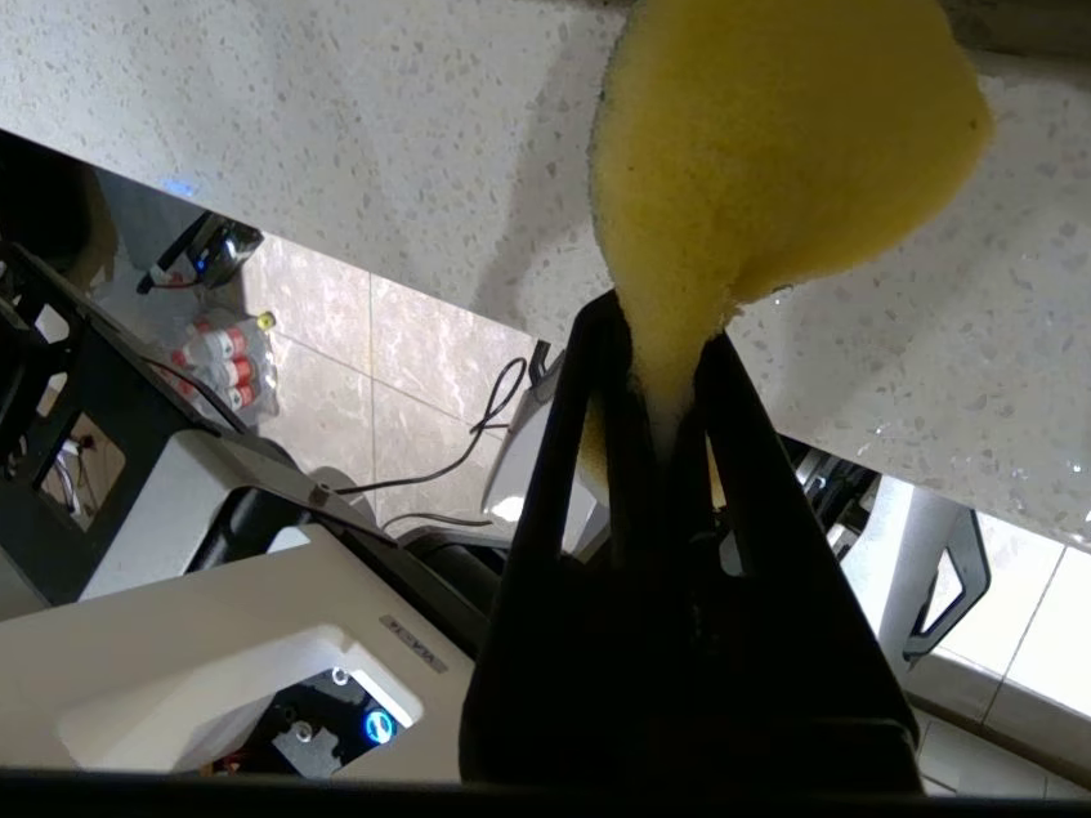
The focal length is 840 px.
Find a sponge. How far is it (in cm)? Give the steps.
Position in the image: (796, 126)
Edge pixels: (627, 29), (842, 270)
Size in pixels = √((842 − 627)² + (270 − 29)²) = 323 px
True size ≈ 4.1 cm
Distance from the camera = focal length × true size ÷ size in pixels = 840 × 4.1 ÷ 323 = 10.7 cm
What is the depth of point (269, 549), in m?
0.444
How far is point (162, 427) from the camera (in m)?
0.476
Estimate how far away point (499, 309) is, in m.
0.271
